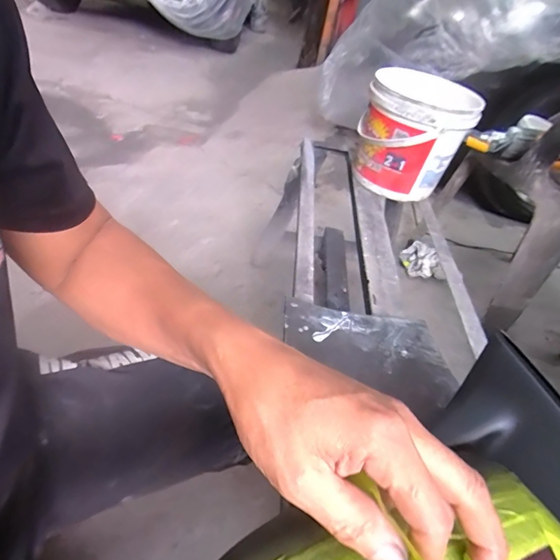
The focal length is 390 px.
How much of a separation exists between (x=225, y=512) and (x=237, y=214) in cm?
93.9

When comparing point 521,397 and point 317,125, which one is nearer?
point 521,397

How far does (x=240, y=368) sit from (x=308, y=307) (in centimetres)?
29.1

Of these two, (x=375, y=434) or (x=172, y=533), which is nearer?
(x=375, y=434)

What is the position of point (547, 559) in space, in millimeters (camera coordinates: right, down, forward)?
(149, 156, 216)

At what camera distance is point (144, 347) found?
0.301 m

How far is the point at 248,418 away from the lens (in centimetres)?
20.3

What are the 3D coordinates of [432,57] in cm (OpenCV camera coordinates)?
(53.6, -78.1, 136.2)

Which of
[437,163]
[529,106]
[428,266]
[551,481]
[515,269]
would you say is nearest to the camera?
[551,481]

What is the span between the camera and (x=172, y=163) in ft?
5.609

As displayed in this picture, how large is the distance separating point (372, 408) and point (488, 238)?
4.768ft

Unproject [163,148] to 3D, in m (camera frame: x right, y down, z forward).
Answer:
(-0.552, -0.626, 1.842)

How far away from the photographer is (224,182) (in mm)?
1552

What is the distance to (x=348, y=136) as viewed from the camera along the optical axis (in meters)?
1.854

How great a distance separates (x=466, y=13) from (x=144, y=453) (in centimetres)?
156.9

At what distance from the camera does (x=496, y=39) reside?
121.5 centimetres

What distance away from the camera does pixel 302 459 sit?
0.186m

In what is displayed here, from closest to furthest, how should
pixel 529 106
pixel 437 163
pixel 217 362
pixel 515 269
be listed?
1. pixel 217 362
2. pixel 437 163
3. pixel 515 269
4. pixel 529 106

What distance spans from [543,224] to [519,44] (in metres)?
0.667

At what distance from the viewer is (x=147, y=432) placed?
46.4 centimetres

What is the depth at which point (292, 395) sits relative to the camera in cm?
19.8

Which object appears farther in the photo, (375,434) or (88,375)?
(88,375)

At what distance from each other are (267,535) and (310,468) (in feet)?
0.285
